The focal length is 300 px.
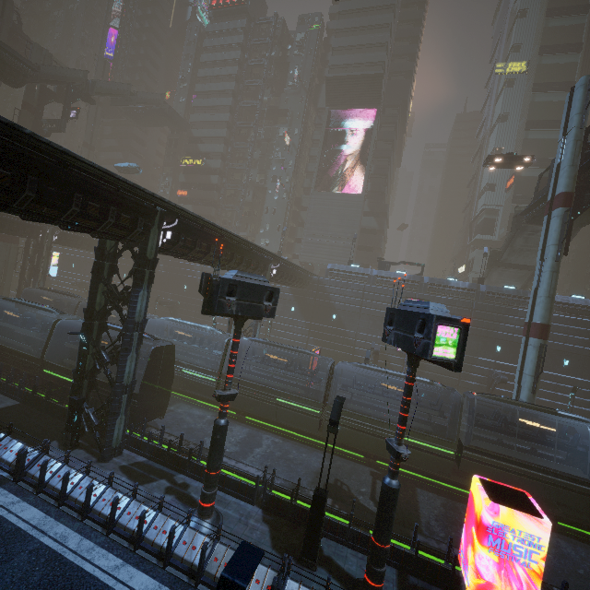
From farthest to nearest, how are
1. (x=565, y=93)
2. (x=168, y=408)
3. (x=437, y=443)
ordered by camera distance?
(x=565, y=93) > (x=168, y=408) > (x=437, y=443)

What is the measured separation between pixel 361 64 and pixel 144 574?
200 feet

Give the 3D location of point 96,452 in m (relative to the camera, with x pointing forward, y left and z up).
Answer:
(14.17, 9.54, -7.55)

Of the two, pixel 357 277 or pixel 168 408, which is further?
pixel 357 277

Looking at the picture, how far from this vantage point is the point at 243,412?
2273cm

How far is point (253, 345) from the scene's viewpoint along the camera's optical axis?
26.6m

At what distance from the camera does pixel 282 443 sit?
20.3 meters

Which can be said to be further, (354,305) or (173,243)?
(354,305)

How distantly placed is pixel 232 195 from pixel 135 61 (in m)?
41.6

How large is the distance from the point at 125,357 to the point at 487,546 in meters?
19.4

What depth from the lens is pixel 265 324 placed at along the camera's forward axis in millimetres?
40594

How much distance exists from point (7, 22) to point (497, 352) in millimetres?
81490

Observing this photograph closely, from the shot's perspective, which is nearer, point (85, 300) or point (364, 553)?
point (364, 553)

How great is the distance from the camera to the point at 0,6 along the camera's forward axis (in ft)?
142

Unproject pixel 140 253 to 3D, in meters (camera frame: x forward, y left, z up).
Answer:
(13.46, 7.05, 1.91)

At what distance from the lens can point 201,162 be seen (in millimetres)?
56719

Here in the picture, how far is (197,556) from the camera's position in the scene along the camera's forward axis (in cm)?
934

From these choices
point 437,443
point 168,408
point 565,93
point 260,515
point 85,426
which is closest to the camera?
point 260,515

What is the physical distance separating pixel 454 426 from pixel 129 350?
19.1 metres

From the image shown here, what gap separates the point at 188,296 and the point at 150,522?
37.7 meters

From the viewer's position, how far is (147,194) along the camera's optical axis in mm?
12133

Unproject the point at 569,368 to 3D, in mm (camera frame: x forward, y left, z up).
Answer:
(30141, -28021, -7488)

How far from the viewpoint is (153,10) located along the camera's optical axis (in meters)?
65.6
